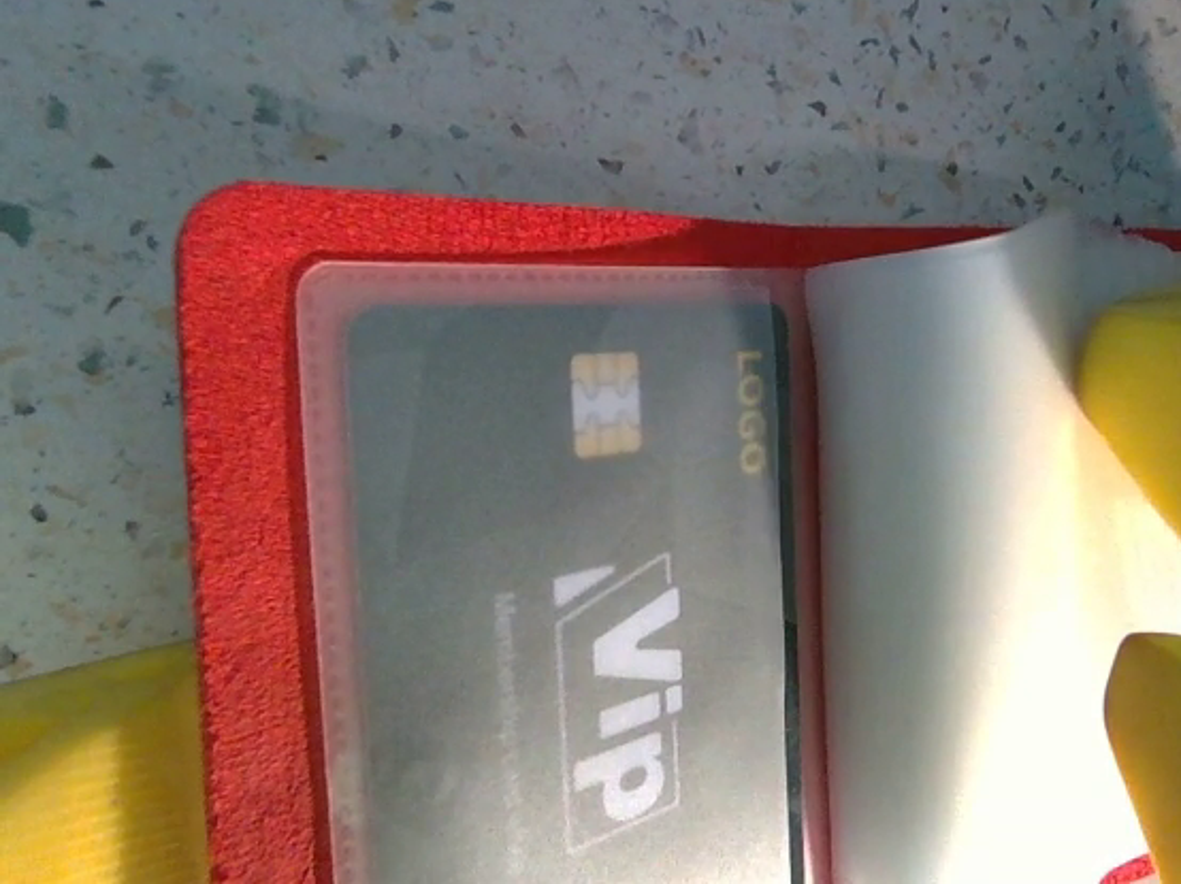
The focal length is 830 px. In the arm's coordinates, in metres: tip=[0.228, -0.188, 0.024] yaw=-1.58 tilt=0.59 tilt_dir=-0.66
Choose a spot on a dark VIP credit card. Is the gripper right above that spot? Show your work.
Dark VIP credit card: at (565, 608)
Spot straight below the gripper: (691, 674)
Offset right in the picture: about -0.015 m
Offset up in the picture: about 0.010 m
Picture right, in the arm's axes = (cos(yaw), sin(yaw)) = (cos(-1.58), sin(-1.58)) = (-0.009, -1.000)
Picture up, in the arm's axes = (-sin(yaw), cos(yaw)) = (1.000, -0.009)
Move = offset right * picture right + offset up * picture up = -0.015 * (-0.009, -1.000) + 0.010 * (1.000, -0.009) = (0.010, 0.015) m
New position = tip + move = (0.228, -0.188) + (0.010, 0.015) = (0.238, -0.173) m
Length of the move = sqrt(0.010^2 + 0.015^2) = 0.018 m
Lined up (within 0.02 m)? 0.018 < 0.02, so yes
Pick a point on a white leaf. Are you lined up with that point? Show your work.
White leaf: at (962, 567)
Spot straight below the gripper: (691, 674)
Offset right in the picture: about 0.035 m
Offset up in the picture: about 0.009 m
Picture right, in the arm's axes = (cos(yaw), sin(yaw)) = (cos(-1.58), sin(-1.58)) = (-0.009, -1.000)
Picture up, in the arm's axes = (-sin(yaw), cos(yaw)) = (1.000, -0.009)
Move = offset right * picture right + offset up * picture up = 0.035 * (-0.009, -1.000) + 0.009 * (1.000, -0.009) = (0.009, -0.035) m
New position = tip + move = (0.228, -0.188) + (0.009, -0.035) = (0.237, -0.223) m
Length of the move = sqrt(0.009^2 + (-0.035)^2) = 0.036 m
Lined up (within 0.02 m)? 0.036 >= 0.02, so no
